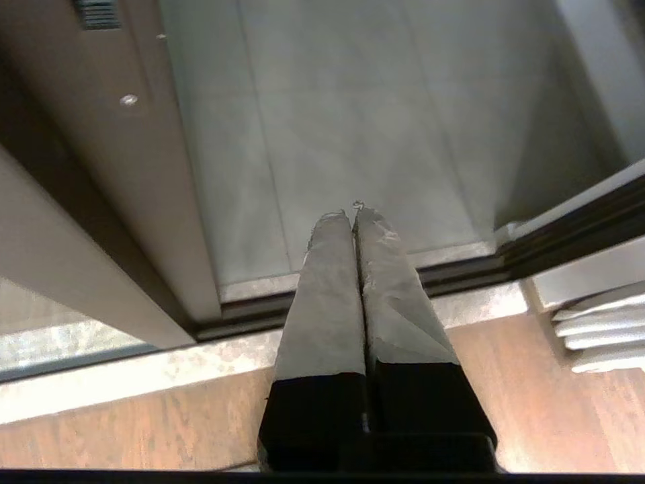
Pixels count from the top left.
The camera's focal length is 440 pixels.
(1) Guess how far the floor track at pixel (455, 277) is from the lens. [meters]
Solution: 1.31
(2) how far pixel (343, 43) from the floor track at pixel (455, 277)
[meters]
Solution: 0.84
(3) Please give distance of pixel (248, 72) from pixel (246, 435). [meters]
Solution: 1.04
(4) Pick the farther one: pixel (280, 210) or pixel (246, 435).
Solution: pixel (280, 210)
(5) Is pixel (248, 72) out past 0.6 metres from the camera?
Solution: Yes
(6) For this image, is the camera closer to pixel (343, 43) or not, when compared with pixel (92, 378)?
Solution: No
